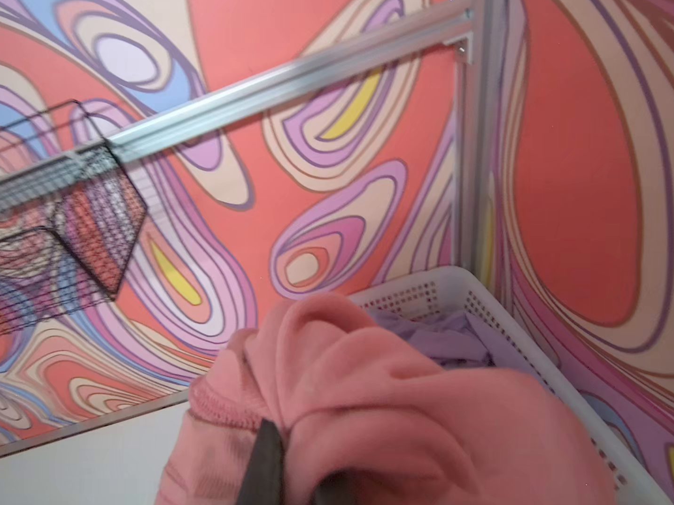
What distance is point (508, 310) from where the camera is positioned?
51.6 centimetres

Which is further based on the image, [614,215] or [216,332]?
[216,332]

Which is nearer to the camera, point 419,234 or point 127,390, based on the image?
point 419,234

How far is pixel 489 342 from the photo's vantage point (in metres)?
0.473

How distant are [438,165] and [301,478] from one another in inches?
18.08

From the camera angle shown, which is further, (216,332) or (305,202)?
(216,332)

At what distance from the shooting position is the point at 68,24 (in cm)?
29.1

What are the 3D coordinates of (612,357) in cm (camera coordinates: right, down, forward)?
(26.1, 9.5, 35.2)

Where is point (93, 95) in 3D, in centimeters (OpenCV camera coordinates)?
(-28.7, -17.4, 33.0)

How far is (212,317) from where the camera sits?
1.791ft

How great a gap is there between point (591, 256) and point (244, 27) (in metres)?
0.413

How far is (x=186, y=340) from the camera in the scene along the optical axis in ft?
1.842

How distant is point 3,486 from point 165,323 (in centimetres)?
45.2

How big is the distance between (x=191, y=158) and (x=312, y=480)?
16.08 inches

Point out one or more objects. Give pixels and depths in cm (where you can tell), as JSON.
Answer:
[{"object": "lavender t-shirt", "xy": [439, 339], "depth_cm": 49.1}, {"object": "salmon-pink t-shirt", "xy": [391, 407]}]

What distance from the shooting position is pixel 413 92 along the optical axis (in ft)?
1.341

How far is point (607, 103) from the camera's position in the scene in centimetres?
28.2

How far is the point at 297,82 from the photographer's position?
34.3 cm
